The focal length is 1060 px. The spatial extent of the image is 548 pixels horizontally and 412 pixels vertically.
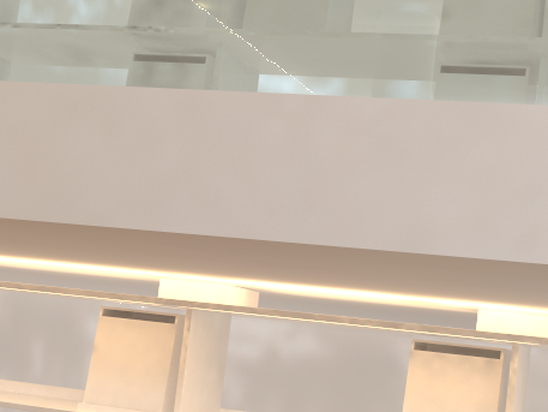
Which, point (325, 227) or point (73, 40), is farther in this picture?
point (73, 40)

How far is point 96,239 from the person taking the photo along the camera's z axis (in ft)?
6.40

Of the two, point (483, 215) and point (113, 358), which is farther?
point (113, 358)

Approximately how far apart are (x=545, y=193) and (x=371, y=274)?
60 centimetres

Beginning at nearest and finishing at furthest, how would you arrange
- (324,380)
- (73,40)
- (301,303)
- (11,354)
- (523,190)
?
(523,190) → (73,40) → (301,303) → (11,354) → (324,380)

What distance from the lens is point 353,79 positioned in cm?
169

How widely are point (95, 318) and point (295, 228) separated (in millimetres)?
5478

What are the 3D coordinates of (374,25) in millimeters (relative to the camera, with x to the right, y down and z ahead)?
(160, -283, 1694)

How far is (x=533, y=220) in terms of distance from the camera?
1453 millimetres

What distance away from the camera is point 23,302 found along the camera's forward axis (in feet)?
20.0

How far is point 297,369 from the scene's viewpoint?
7090 millimetres

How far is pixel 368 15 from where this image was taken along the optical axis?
1.70 meters

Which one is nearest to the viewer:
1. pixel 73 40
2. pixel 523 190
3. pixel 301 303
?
pixel 523 190

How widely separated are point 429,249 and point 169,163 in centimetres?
43

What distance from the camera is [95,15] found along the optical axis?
1.87m

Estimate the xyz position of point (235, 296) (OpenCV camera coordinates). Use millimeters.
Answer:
(-107, 253, 2987)

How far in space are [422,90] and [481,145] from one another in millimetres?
192

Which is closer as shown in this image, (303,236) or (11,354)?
(303,236)

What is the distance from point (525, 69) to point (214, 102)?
476mm

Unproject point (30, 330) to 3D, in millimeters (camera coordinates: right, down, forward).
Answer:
(-1391, 719, 6184)

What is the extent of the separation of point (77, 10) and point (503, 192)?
0.83 metres

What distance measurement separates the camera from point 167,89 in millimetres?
1673

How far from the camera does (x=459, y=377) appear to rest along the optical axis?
2713 mm
